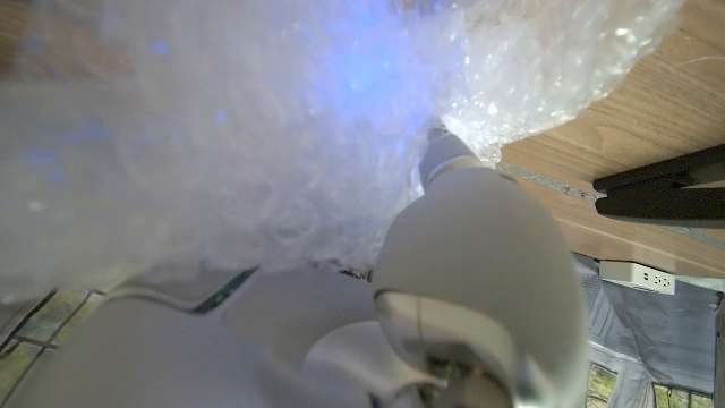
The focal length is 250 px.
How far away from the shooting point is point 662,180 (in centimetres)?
22.4

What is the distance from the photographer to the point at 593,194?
0.310 metres

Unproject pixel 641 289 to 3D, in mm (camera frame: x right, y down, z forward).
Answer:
(720, 186, 659)

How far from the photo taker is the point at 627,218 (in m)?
0.243

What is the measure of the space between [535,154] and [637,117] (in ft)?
0.259

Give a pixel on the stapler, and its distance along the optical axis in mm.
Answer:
[663, 193], 221 mm

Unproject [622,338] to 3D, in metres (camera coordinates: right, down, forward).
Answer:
(0.621, 0.282, 0.612)

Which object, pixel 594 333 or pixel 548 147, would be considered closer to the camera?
pixel 548 147

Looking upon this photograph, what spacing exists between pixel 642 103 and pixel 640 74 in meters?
0.030

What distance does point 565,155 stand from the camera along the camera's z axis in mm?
245

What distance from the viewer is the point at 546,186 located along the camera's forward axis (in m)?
0.319

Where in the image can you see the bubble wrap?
(284, 136)

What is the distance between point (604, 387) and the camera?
1.907 ft

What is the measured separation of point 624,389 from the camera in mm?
585

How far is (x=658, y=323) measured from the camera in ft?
2.141

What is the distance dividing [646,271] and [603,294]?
0.097m

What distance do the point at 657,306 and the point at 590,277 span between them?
21.4 cm
